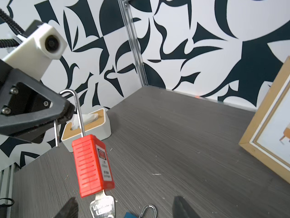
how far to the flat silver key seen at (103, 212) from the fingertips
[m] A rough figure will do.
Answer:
0.04 m.
